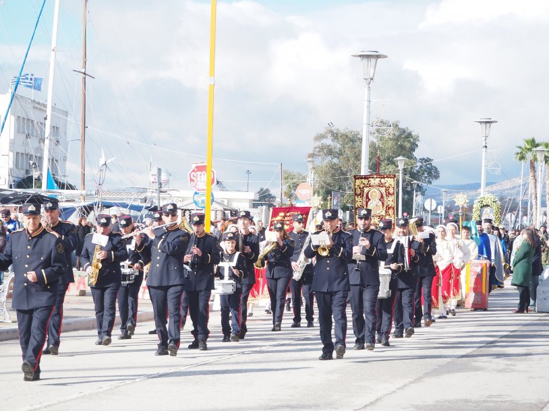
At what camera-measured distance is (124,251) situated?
1326cm

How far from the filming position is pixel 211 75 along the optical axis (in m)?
18.9

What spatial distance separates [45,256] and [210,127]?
9.26m

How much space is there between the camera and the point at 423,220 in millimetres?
16267

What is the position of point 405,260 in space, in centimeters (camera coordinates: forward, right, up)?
(1405, 202, -85)

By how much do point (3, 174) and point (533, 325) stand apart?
2682 inches

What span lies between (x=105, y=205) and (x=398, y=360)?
27.8 m

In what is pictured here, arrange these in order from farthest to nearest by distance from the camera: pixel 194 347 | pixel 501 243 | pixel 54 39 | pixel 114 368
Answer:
pixel 54 39 > pixel 501 243 > pixel 194 347 > pixel 114 368

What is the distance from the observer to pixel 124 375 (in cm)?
1027

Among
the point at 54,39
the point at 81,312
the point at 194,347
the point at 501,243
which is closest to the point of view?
the point at 194,347

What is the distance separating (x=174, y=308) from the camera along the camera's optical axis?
12081 millimetres

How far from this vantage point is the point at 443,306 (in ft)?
61.8

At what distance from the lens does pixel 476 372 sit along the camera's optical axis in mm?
10781

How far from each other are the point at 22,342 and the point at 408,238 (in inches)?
269

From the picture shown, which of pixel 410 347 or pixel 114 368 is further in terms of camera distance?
pixel 410 347

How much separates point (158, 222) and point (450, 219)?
1091 cm

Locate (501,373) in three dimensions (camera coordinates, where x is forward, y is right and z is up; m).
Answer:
(10.76, 2.68, -1.99)

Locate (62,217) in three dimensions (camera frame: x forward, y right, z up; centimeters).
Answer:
(3637, -842, -47)

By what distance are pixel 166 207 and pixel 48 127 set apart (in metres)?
26.9

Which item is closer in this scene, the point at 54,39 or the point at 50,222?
the point at 50,222

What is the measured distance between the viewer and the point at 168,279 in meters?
12.1

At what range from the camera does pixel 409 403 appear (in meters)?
8.68

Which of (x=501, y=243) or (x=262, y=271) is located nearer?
(x=262, y=271)
